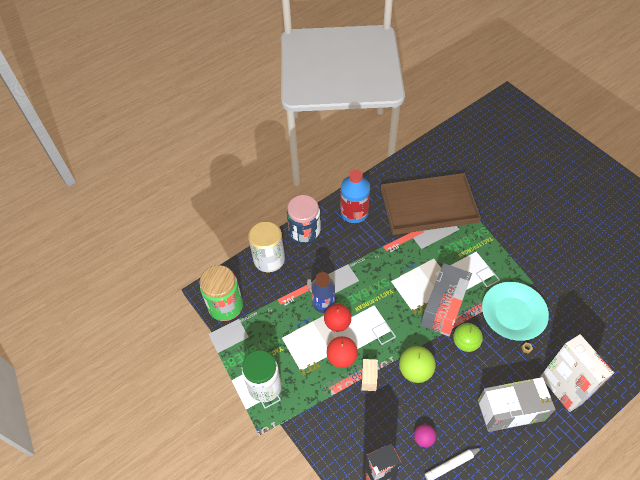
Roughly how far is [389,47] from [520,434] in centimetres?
156.8

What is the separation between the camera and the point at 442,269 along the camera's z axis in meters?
1.356

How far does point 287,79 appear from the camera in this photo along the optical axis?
225.7cm

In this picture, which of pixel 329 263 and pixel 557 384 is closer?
pixel 557 384

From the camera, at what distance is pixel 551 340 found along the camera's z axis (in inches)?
52.85

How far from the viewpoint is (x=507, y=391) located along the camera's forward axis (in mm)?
1207

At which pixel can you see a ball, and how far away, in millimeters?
(425, 435), 1198 millimeters

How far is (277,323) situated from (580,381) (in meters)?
0.625

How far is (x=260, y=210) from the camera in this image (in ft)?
8.235

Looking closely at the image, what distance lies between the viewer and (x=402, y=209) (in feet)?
5.034

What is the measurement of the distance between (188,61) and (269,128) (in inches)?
23.79

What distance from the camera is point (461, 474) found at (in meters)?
1.198

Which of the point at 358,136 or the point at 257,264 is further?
the point at 358,136

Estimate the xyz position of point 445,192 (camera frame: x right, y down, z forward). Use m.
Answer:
(0.314, -0.119, 1.559)

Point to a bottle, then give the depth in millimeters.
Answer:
(355,197), 1434 millimeters

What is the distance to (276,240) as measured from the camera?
1368 mm

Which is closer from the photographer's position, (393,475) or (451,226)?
(393,475)

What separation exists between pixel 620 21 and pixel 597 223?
205.6cm

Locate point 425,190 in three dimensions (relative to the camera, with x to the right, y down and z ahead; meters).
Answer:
(0.265, -0.124, 1.564)
